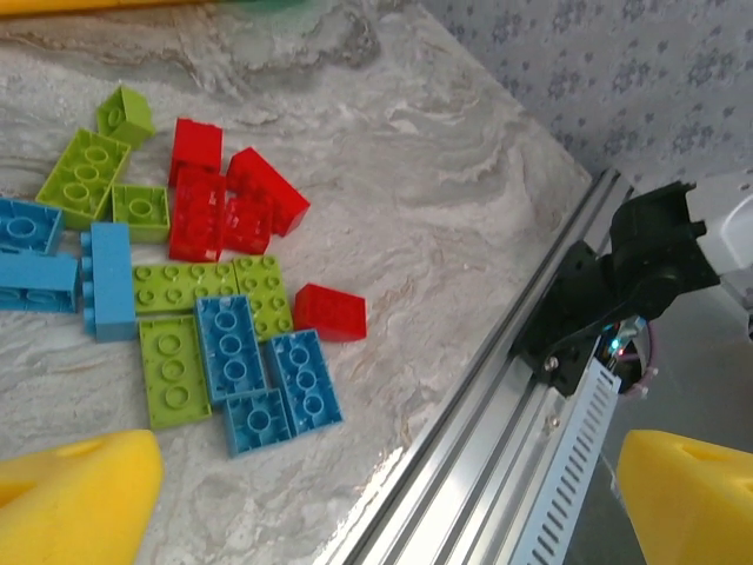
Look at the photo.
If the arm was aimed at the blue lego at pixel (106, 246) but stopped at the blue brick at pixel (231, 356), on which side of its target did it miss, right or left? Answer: Right
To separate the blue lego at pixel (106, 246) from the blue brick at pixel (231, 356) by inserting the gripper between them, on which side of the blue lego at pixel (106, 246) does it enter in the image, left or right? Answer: Right
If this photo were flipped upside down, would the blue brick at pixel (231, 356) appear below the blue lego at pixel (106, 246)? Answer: No
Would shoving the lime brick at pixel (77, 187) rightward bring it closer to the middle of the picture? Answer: Yes
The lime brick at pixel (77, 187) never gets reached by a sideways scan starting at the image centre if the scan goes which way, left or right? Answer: Right
